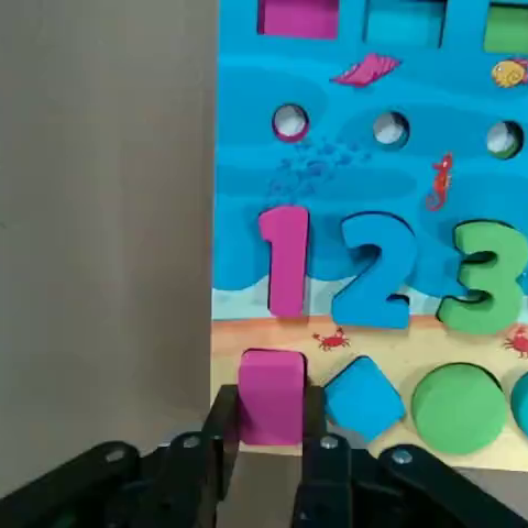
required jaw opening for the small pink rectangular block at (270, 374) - 2 cm
